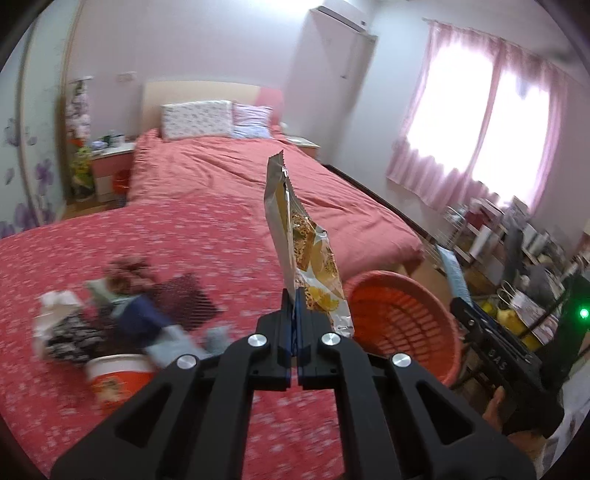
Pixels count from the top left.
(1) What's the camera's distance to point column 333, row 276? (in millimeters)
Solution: Point column 333, row 276 appears at a camera distance of 154 mm.
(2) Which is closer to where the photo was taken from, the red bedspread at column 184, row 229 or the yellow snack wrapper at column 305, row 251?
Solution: The red bedspread at column 184, row 229 and the yellow snack wrapper at column 305, row 251 differ in depth, and the closer of them is the yellow snack wrapper.
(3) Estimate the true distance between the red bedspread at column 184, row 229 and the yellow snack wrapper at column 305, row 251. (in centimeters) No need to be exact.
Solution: Measured in 3D, the distance from the red bedspread at column 184, row 229 to the yellow snack wrapper at column 305, row 251 is 33 cm.
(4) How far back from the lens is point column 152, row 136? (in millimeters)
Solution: The camera is separated from point column 152, row 136 by 1447 mm.
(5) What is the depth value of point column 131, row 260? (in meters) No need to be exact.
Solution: From where the picture was taken, point column 131, row 260 is about 0.26 m away.
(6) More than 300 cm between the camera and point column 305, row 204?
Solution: No
